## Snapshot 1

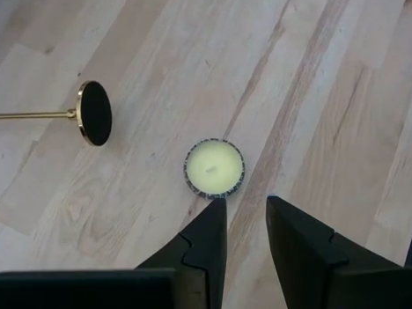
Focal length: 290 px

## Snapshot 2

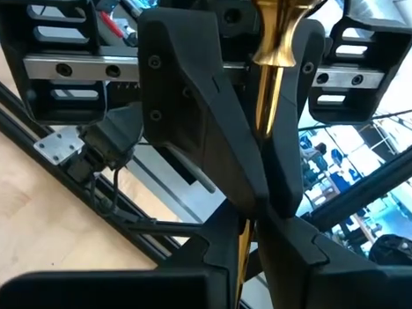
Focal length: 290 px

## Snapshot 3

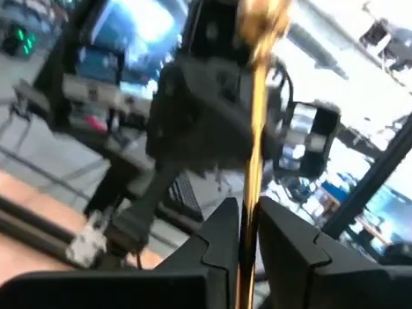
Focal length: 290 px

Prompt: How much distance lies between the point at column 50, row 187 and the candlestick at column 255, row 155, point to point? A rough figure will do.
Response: 248 cm

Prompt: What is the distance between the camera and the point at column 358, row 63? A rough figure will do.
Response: 374 cm

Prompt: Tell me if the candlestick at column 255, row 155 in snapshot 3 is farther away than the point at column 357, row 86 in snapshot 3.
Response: no

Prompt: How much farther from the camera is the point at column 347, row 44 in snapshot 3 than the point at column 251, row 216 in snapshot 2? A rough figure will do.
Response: 357 cm

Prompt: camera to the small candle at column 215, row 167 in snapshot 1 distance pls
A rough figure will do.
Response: 29 cm

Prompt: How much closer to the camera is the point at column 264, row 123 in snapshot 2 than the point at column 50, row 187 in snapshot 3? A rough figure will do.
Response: 216 cm

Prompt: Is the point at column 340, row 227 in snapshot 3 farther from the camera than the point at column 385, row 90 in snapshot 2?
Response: yes

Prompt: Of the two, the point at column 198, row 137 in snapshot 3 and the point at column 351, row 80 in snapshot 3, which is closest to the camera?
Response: the point at column 198, row 137 in snapshot 3

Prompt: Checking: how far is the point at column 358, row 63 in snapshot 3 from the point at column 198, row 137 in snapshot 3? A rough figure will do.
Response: 432 cm

